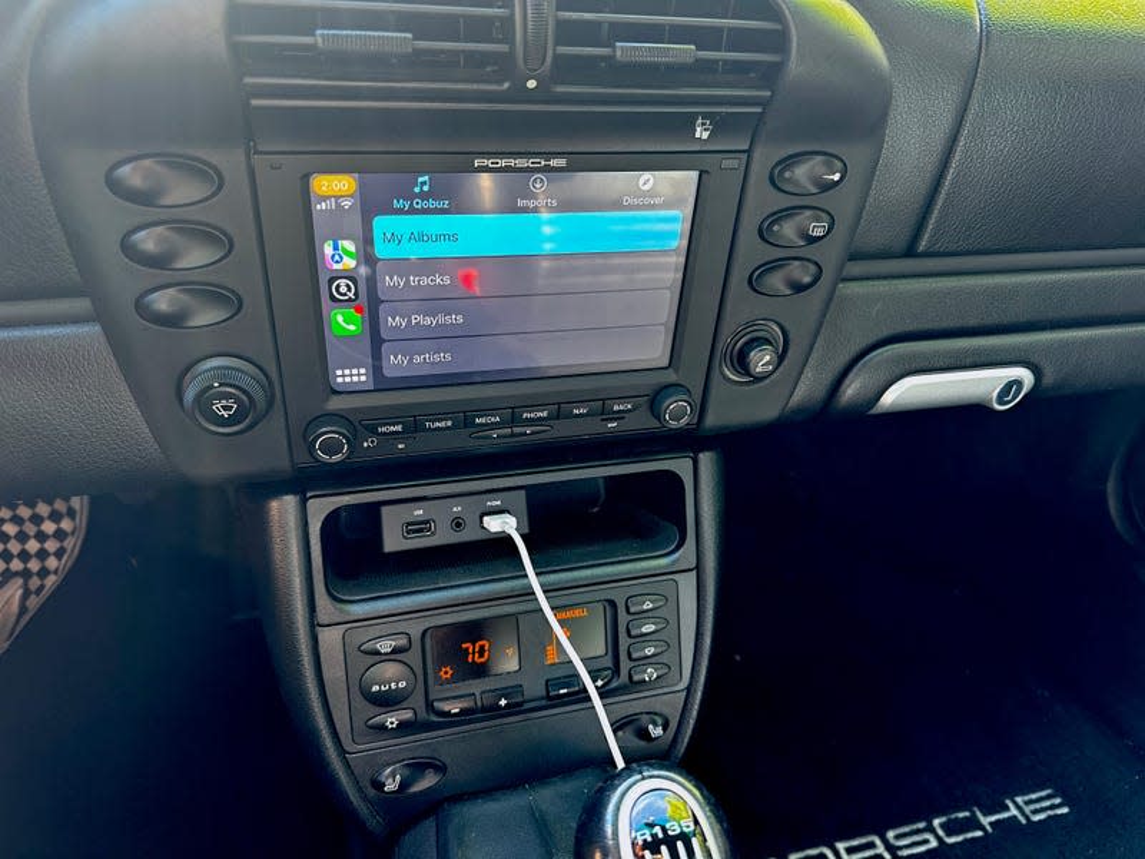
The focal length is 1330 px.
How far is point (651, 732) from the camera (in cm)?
68.3
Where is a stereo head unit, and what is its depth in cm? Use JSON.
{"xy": [491, 295], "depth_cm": 55.2}
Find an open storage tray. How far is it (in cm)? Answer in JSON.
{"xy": [551, 533], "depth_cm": 67.0}
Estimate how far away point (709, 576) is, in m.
0.68
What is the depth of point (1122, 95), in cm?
61.7
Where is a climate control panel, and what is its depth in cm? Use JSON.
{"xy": [510, 659], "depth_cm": 64.3}
